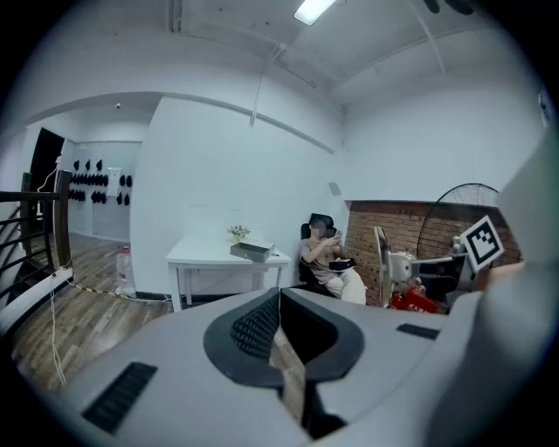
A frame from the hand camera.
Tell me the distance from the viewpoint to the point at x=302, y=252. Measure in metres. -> ~1.422 m.
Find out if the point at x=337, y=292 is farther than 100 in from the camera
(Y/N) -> N.
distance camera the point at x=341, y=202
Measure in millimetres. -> ~1843 mm.
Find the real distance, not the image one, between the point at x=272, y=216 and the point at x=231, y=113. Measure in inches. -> ~49.6 in.
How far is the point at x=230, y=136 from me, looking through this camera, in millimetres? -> ~1180 mm.
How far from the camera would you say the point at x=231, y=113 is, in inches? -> ~44.8 in.
